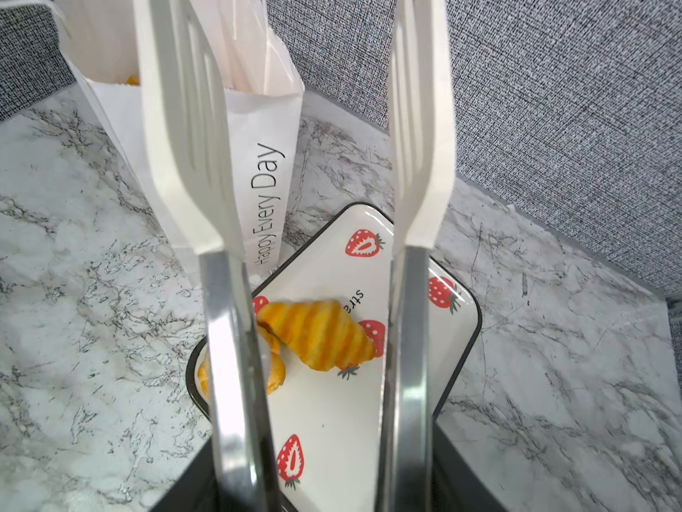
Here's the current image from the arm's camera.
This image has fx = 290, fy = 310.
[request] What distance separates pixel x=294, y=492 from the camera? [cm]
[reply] 30.7 centimetres
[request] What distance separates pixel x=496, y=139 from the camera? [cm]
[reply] 54.3 centimetres
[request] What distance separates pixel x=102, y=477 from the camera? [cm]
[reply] 27.7 centimetres
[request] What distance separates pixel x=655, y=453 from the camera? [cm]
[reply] 44.0 centimetres
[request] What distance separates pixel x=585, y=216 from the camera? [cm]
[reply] 56.3 centimetres
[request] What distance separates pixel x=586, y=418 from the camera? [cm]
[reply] 43.5 centimetres
